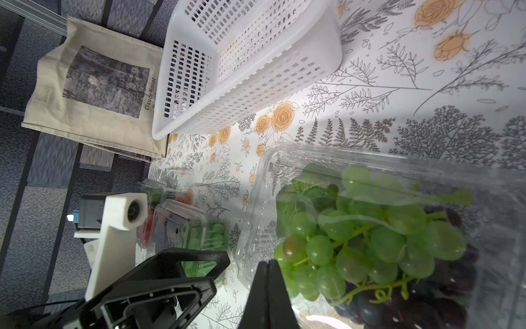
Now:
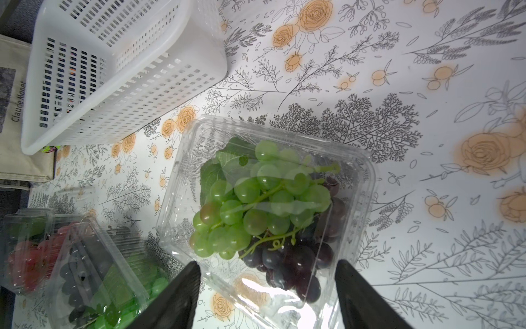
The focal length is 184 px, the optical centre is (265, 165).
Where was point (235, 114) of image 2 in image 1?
[345, 115]
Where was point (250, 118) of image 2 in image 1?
[367, 121]
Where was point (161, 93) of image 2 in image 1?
[265, 90]
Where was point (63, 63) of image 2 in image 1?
[182, 62]
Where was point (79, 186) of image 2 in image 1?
[182, 167]
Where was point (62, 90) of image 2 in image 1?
[180, 86]
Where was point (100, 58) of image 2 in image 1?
[208, 55]
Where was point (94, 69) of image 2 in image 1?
[202, 66]
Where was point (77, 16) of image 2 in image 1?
[196, 18]
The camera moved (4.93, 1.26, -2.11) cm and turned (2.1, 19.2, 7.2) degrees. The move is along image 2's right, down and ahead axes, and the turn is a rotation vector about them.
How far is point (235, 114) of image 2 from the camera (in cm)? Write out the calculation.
Match in image 1: (345, 115)
Lens distortion: small
With the camera's turn undone = (345, 115) rotated by (-2.1, -19.2, -7.2) degrees = (273, 121)
Shift in x = 273 − 235 = 38 px
Pixels from centre = 273 − 265 = 8 px
Depth = (focal length × move right − pixels from centre × move ahead) / shift = (184 × 4.93 − 8 × (-2.11)) / 38 = (907.12 − (-16.88)) / 38 = 924 / 38 = 24.3 cm
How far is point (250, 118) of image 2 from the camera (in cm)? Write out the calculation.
Match in image 1: (367, 121)
Lens distortion: small
With the camera's turn undone = (367, 121) rotated by (-2.1, -19.2, -7.2) degrees = (291, 125)
Shift in x = 291 − 250 = 41 px
Pixels from centre = 291 − 265 = 26 px
Depth = (focal length × move right − pixels from centre × move ahead) / shift = (184 × 4.93 − 26 × (-2.11)) / 41 = (907.12 − (-54.86)) / 41 = 961.98 / 41 = 23.5 cm
